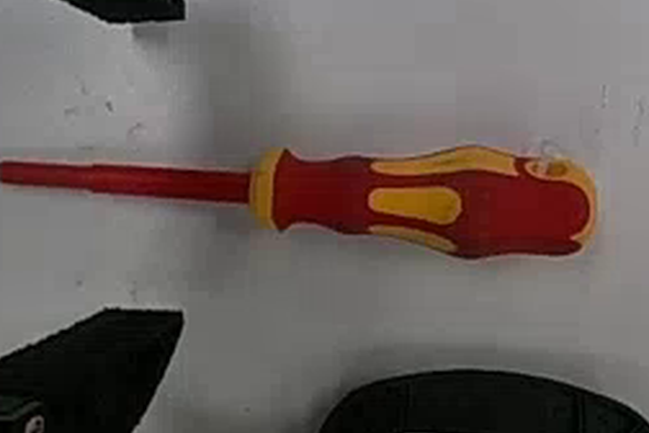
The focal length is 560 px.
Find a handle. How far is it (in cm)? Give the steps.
Position in the image: (472, 405)
Edges: (325, 423), (647, 423)
Size in the image = 647 − 325 = 322 px
Real size ≈ 9.9 cm
Distance = focal length × real size / size in the image = 560 × 9.9 / 322 = 17.2 cm
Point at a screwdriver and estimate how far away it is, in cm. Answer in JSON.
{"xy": [480, 202], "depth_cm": 15.4}
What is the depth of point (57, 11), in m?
0.184
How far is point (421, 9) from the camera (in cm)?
18.5
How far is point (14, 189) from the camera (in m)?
0.184
